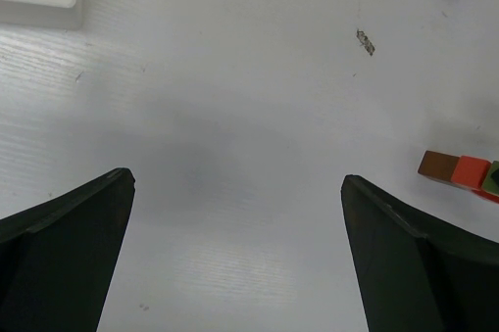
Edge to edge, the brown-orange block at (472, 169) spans 0.030 m.
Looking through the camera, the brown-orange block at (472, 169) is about 0.376 m away.
